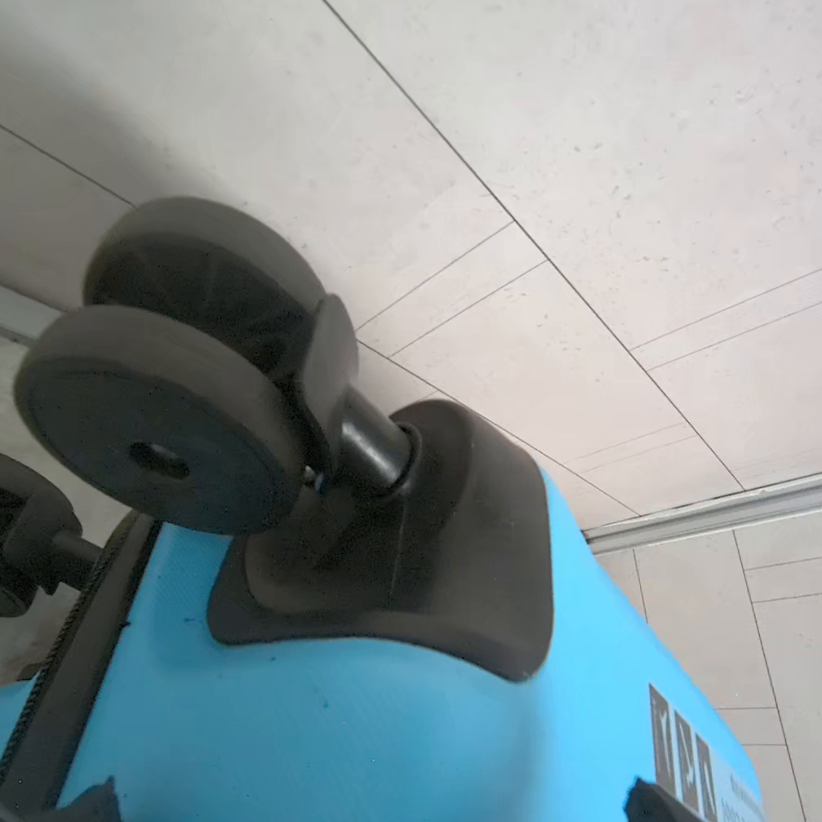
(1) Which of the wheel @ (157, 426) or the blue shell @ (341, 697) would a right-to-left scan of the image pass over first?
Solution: the blue shell
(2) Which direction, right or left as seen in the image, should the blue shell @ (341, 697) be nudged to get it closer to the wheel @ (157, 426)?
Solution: left
